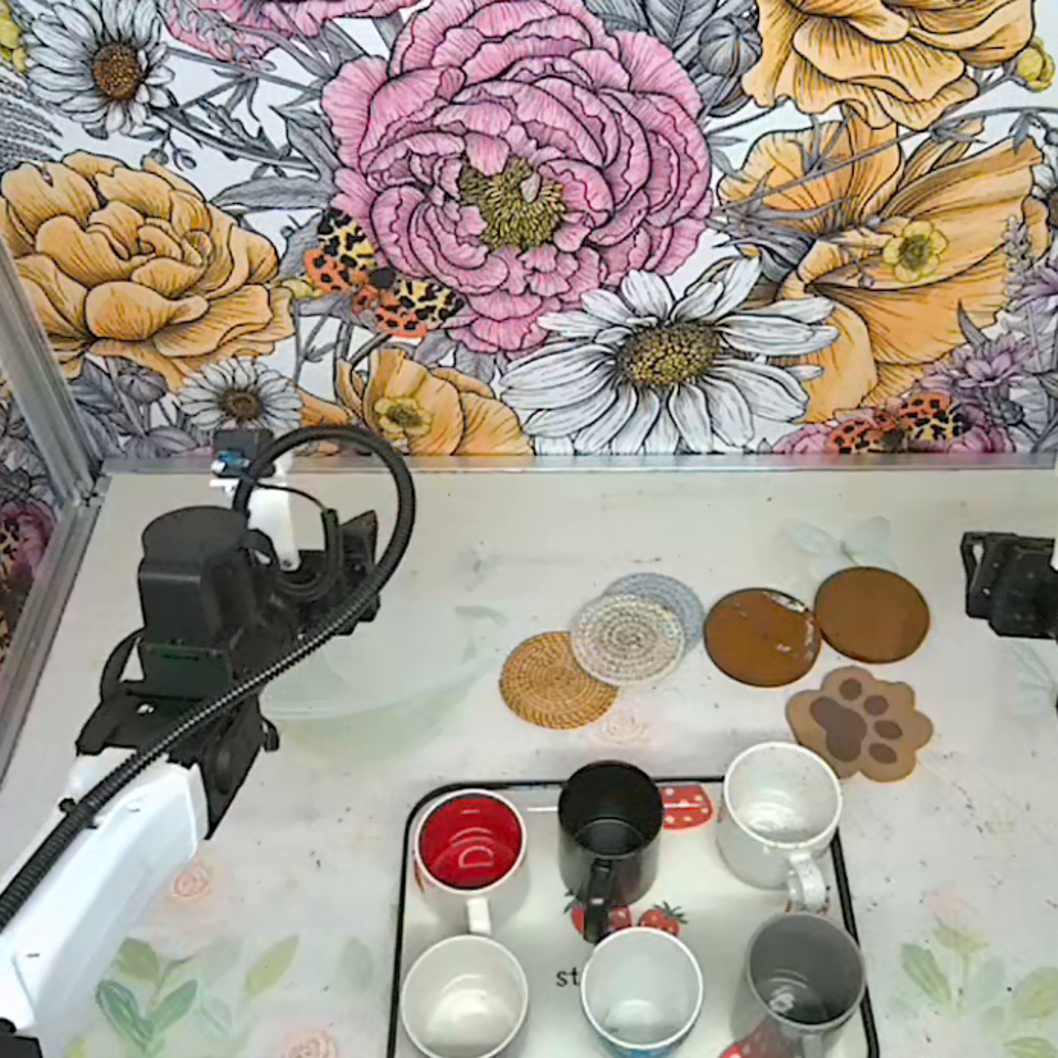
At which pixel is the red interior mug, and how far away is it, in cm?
(471, 842), 93.2 cm
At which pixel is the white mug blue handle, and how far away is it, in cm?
(642, 994), 85.7 cm
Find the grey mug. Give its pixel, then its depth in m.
(807, 974), 0.849 m
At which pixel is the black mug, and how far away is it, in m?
(610, 814), 0.921 m
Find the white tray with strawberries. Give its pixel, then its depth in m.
(502, 996), 0.854 m
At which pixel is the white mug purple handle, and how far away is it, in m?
(465, 999), 0.860 m
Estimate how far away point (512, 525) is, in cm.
124.7
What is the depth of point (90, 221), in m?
1.06
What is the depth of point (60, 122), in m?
0.99
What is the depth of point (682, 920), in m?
0.91
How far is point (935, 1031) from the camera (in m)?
0.86
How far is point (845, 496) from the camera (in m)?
1.25
